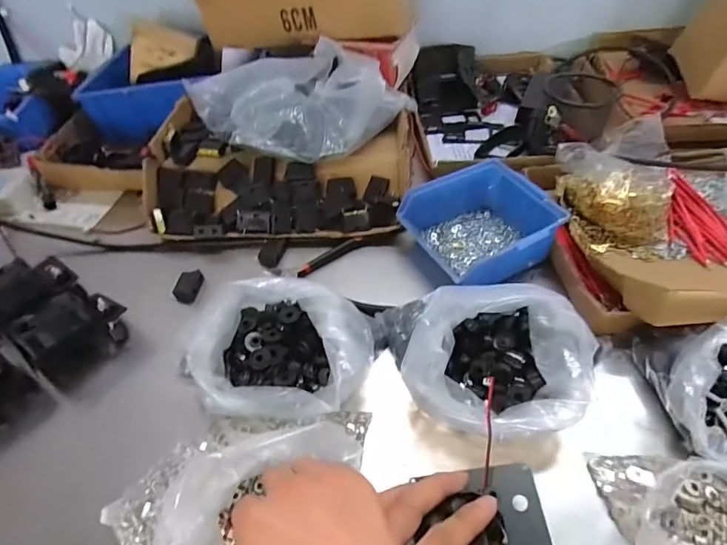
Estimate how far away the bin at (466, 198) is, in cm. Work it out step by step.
Opposite edges: (441, 176), (528, 268)
Physical span ≈ 13.8 cm
Span in the image = √((528 − 441)² + (268 − 176)²) = 127 px
Focal length ≈ 430 px
Distance from the camera = focal length × physical span / span in the image = 430 × 13.8 / 127 = 46.7 cm
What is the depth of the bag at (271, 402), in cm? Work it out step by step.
Opposite edges: (183, 351), (375, 351)
Physical span ≈ 16.1 cm
Span in the image = 375 − 183 = 192 px
Distance from the camera = focal length × physical span / span in the image = 430 × 16.1 / 192 = 36.1 cm
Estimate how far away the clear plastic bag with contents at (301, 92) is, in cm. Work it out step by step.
Opposite edges: (203, 123), (378, 64)
Physical span ≈ 22.2 cm
Span in the image = √((378 − 203)² + (123 − 64)²) = 185 px
Distance from the camera = focal length × physical span / span in the image = 430 × 22.2 / 185 = 51.6 cm
